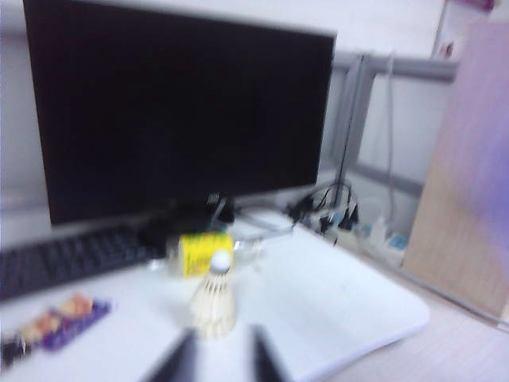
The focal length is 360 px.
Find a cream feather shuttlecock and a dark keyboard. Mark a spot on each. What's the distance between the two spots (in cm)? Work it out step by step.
Cream feather shuttlecock: pixel (212, 304), depth: about 48.1 cm
Dark keyboard: pixel (36, 267), depth: about 56.0 cm
Offset in the image plane: about 28.5 cm
Depth offset = 56.0 - 48.1 = 7.9 cm
Straight-line distance = sqrt(offset in the image plane^2 + depth offset^2) = sqrt(28.5^2 + 7.9^2) = 29.6 cm
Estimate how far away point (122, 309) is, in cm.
52.6
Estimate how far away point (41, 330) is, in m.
0.468
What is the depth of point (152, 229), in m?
0.686
